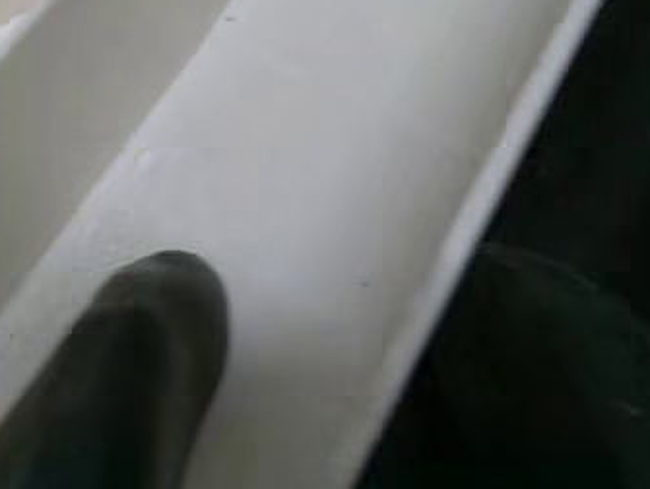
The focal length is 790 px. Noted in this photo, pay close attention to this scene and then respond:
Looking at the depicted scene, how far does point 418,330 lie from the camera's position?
88 mm

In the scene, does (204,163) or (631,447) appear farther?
(204,163)

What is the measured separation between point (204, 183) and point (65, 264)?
0.026m

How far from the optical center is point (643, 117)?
161mm

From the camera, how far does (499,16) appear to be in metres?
0.143

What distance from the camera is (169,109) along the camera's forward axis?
0.139 m

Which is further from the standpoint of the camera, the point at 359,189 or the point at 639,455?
the point at 359,189

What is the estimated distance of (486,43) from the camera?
14.0 cm

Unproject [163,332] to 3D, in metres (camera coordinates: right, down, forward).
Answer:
(-0.016, 0.009, 0.075)

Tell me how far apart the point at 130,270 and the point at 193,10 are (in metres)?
0.068

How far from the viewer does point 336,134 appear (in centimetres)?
13.3

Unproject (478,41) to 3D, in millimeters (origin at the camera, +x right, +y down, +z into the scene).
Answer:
(27, -36, 140)

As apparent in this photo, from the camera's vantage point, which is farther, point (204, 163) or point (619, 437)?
point (204, 163)

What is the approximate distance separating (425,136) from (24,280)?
0.069 m

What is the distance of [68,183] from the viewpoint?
124 mm

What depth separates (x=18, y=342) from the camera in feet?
0.376

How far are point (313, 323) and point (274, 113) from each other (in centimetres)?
4.3

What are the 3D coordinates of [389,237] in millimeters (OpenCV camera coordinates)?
(10, -1, 120)

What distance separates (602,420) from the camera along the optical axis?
2.56 inches

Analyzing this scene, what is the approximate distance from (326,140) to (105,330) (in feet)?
0.223

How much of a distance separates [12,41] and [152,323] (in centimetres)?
5.8
